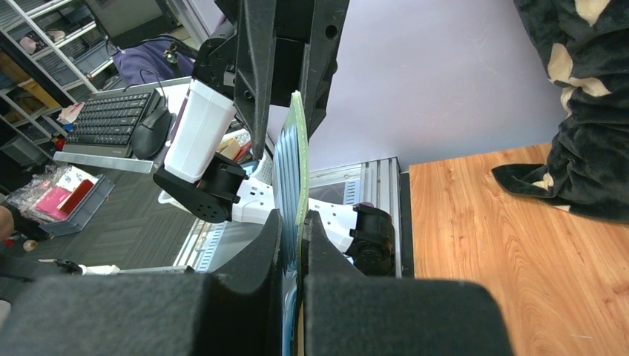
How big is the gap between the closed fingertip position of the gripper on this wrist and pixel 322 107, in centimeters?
11.6

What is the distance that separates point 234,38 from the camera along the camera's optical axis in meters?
0.297

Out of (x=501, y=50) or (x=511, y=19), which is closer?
(x=511, y=19)

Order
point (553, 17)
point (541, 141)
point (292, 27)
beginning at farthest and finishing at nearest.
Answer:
1. point (541, 141)
2. point (553, 17)
3. point (292, 27)

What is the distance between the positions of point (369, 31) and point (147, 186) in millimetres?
3035

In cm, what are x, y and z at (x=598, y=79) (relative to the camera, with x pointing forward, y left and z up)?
(43.6, -39.6, 13.3)

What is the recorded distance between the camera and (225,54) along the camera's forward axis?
1.008 feet

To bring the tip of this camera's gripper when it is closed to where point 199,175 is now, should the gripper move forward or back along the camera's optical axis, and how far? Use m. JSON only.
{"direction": "forward", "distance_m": 0.302}

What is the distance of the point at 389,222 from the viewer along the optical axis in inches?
20.90

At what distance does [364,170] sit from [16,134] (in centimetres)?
478.4

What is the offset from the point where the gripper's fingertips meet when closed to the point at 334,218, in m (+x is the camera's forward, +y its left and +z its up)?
(0.357, -0.042, -0.047)

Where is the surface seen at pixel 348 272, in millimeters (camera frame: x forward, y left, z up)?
(78, -9, -24)

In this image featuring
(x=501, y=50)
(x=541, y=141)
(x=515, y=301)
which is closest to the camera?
(x=515, y=301)

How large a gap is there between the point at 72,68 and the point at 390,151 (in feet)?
13.259

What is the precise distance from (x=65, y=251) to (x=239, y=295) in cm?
358.5

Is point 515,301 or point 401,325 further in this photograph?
point 515,301

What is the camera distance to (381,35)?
60.4 cm

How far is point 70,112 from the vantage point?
3606 mm

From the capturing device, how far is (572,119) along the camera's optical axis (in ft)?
1.633

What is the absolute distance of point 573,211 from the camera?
53.2 cm

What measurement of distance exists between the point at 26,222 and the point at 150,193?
1.310 m

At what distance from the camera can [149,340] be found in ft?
0.096

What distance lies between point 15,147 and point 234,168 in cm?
469.0

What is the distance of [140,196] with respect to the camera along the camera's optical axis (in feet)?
9.837

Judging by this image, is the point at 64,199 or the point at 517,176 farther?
the point at 64,199

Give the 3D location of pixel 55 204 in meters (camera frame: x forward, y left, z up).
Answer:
(2.926, 2.375, -0.261)

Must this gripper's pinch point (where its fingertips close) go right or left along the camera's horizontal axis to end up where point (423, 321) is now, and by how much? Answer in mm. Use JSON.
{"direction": "right", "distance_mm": 17}
